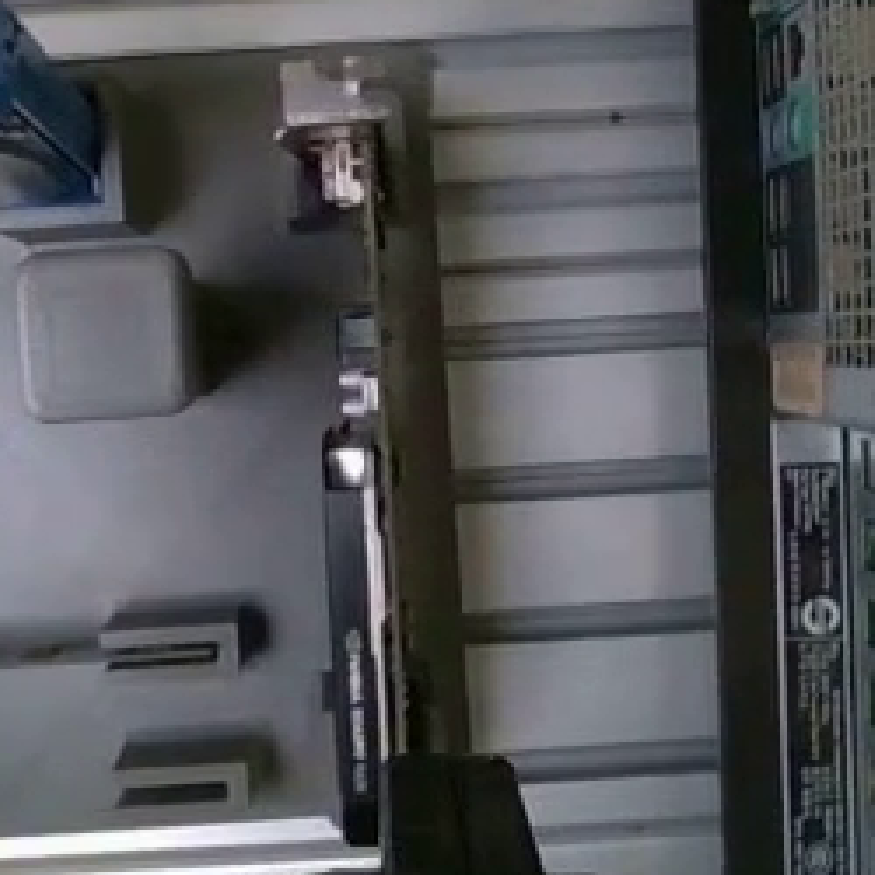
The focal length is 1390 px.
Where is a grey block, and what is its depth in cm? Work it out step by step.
Position in the image: (106, 309)
Edge pixels: (101, 245), (112, 417)
Apparent span = √((112 - 101)² + (417 - 245)²) = 172 px
True span ≈ 2.9 cm
Distance from the camera = focal length · true span / apparent span = 1390 · 2.9 / 172 = 23.4 cm
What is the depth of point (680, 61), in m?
0.377
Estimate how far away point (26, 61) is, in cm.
26.7
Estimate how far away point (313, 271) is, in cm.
37.1
